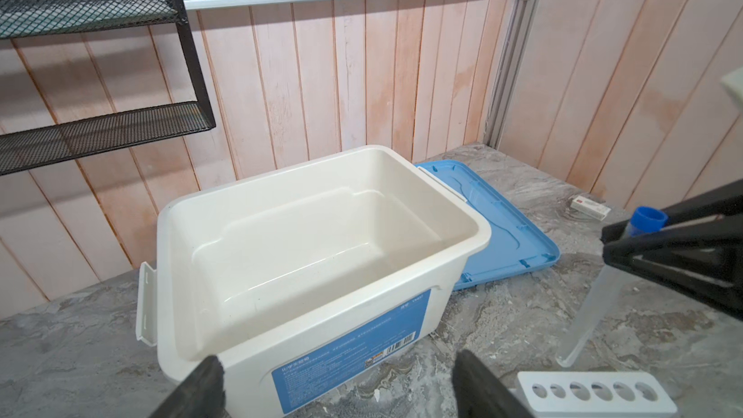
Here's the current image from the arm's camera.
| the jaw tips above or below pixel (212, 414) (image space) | Above. |
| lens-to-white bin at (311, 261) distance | 51 centimeters. |
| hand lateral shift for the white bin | 4 centimeters left. |
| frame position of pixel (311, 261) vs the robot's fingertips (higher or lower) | Higher. |
